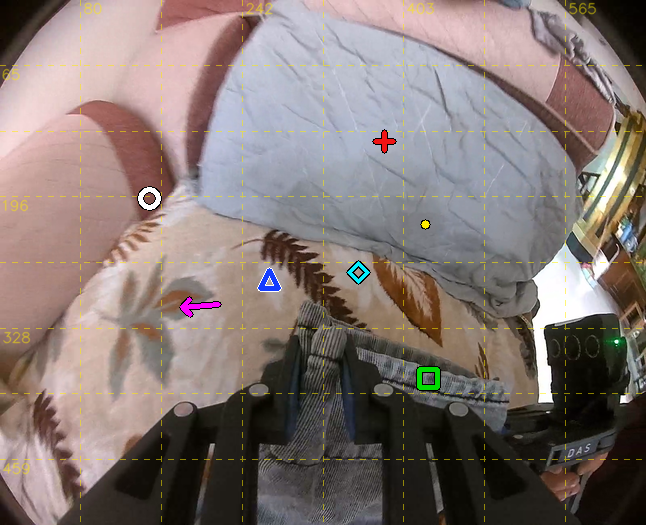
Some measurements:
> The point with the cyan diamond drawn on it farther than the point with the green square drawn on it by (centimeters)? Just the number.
20.7
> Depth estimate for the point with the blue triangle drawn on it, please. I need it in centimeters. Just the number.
29.6
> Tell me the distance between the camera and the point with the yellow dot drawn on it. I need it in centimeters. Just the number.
31.6
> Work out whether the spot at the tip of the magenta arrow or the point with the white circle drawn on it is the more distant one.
point with the white circle drawn on it
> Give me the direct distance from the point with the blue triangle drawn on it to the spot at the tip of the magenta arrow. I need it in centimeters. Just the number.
10.9
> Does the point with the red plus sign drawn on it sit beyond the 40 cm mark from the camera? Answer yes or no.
No
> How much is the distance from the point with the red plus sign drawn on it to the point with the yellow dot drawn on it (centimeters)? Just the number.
12.5
